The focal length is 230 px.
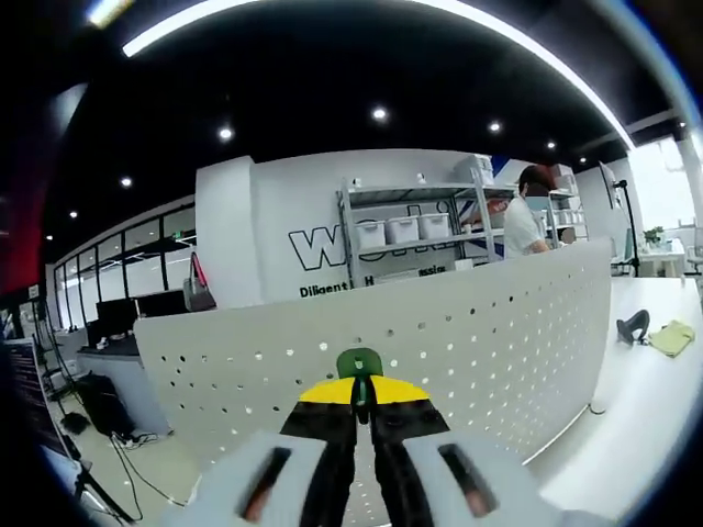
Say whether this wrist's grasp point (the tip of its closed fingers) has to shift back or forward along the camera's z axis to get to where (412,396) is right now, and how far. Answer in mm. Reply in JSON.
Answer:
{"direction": "back", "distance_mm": 46}

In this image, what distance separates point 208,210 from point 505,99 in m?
3.90

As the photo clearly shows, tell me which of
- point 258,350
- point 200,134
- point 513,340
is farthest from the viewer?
point 200,134

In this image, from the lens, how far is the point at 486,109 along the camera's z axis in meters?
2.21

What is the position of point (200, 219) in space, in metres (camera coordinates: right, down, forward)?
(-1.736, -0.551, 2.095)

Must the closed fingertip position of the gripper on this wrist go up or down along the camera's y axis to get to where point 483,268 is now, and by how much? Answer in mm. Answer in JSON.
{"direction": "up", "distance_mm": 51}

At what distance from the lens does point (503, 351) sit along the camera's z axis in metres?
0.19

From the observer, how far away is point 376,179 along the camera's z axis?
2.65 meters

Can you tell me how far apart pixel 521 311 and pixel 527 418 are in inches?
6.97

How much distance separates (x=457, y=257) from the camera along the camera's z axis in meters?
2.78

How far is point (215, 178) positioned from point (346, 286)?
1.97m

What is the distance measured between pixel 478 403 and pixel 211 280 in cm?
255.1

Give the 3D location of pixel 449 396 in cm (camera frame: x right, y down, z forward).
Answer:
(8.7, 12.0, 18.3)

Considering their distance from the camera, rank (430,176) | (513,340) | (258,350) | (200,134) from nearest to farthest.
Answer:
(258,350) → (513,340) → (200,134) → (430,176)

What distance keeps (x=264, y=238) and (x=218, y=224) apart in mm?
562

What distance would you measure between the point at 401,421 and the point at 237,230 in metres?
2.51

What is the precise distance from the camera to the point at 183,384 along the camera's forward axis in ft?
0.48

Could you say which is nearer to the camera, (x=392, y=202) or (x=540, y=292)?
(x=540, y=292)

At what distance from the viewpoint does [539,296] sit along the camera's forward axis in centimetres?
20.0

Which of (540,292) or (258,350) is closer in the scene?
(258,350)

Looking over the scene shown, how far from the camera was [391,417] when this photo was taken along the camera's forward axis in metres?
0.07

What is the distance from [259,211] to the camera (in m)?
2.44

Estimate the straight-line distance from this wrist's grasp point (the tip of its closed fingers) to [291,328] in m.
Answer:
0.06

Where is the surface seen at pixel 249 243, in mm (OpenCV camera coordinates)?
(-1114, -266, 2207)

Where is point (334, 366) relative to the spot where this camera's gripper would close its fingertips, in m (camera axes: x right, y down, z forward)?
(-0.015, 0.024, 0.043)

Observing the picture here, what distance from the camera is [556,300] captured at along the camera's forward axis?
8.11 inches
